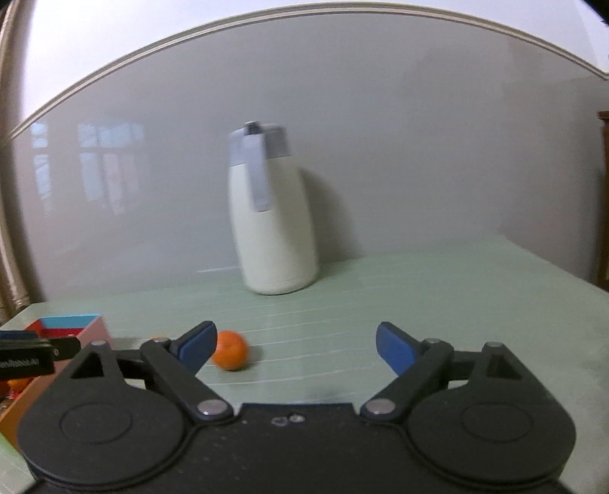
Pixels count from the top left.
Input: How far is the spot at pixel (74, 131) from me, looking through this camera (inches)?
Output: 19 in
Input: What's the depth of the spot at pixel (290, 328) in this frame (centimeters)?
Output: 35 cm
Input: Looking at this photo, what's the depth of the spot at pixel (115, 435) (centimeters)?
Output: 4 cm
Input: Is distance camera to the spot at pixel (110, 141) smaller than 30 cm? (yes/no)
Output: no
